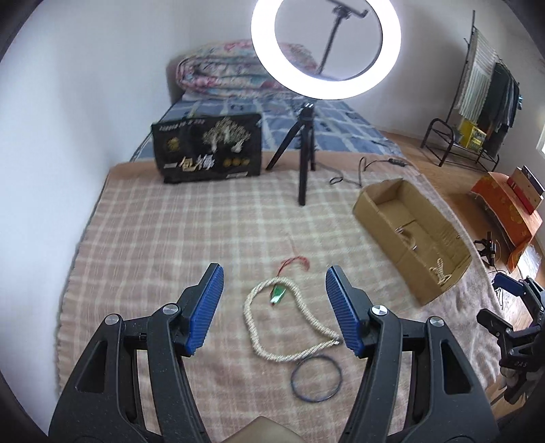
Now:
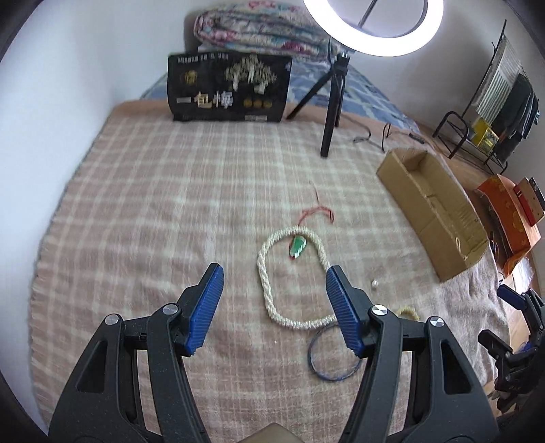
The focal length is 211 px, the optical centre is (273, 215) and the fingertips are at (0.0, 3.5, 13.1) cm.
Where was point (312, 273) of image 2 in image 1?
[291, 316]
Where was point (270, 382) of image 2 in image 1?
[261, 404]
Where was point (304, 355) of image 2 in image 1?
[287, 382]
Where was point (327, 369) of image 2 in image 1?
[309, 393]
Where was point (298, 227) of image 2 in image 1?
[277, 277]
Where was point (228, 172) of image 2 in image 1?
[215, 233]
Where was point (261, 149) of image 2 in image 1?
[243, 206]
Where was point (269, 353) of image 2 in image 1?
[258, 381]
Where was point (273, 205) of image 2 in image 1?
[254, 261]
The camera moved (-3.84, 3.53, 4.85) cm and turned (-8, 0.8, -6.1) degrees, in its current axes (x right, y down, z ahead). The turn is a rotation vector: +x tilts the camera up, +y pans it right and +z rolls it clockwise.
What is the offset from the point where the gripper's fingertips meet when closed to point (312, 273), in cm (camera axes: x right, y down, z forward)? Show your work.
Same point in image 1: (291, 316)
Lens distortion: small
With the camera's turn undone = (291, 316) rotated by (8, -0.8, 6.1) degrees = (278, 283)
Parallax in x = 278 - 312 = -34 px
Pixels from centre = 278 - 273 = 5 px
Depth = (focal length * move right - pixels from centre * move ahead) / parallax = (211 * (-3.84) - 5 * 4.85) / (-34) = (-810.24 - 24.25) / (-34) = -834.49 / (-34) = 24.5 cm
Right of the camera ≈ 4.8 cm
Down from the camera ≈ 7.0 cm
From the fingertips = (right, down, depth) - fingertips = (4.8, 7.0, 24.5) - (0.0, 3.5, 13.1) = (4.8, 3.5, 11.4) cm
Is that point where the fingertips would close? no
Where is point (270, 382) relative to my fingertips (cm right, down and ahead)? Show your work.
Same point in image 1: (261, 404)
Lens distortion: too large to triangulate
Estimated depth ≈ 16.4 cm
Right of the camera ≈ -0.3 cm
Down from the camera ≈ 17.0 cm
From the fingertips = (right, down, depth) - fingertips = (-0.3, 17.0, 16.4) - (0.0, 3.5, 13.1) = (-0.3, 13.5, 3.3) cm
Is that point where the fingertips would close? no
